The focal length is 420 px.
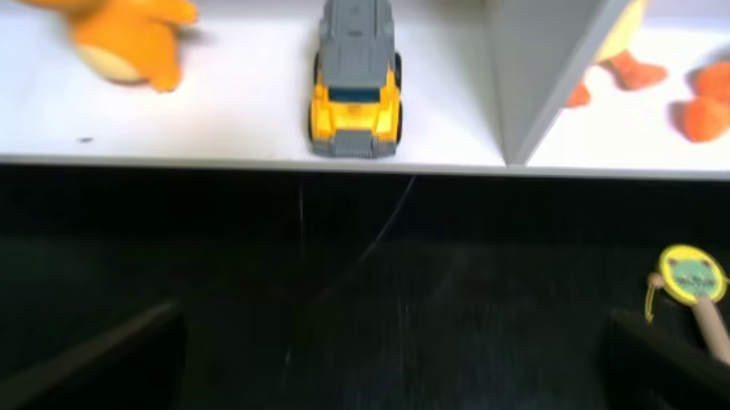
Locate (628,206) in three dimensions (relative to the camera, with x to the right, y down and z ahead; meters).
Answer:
(0.245, 0.002, 0.389)

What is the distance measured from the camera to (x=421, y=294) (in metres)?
0.352

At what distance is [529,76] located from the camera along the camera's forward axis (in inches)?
10.32

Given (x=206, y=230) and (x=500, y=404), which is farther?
(x=206, y=230)

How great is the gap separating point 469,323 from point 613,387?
262 millimetres

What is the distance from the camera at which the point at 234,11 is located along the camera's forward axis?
35.8 centimetres

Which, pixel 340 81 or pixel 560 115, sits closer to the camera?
pixel 340 81

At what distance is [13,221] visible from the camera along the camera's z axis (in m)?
0.377

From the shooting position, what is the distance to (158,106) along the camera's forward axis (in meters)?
0.316

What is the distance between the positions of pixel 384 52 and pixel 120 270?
0.932 ft

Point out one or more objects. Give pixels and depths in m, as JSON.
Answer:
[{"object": "yellow rattle drum", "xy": [694, 277], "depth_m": 0.345}, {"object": "orange duck toy", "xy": [122, 29], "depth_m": 0.268}]

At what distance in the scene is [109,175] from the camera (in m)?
0.399

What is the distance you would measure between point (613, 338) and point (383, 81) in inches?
7.68

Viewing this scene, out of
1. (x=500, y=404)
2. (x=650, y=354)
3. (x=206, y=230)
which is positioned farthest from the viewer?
(x=206, y=230)

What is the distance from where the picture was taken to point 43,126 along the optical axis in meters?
0.307

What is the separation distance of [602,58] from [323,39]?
212 mm

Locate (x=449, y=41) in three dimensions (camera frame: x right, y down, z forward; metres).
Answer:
(0.070, -0.135, 0.348)

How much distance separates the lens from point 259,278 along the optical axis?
357 millimetres
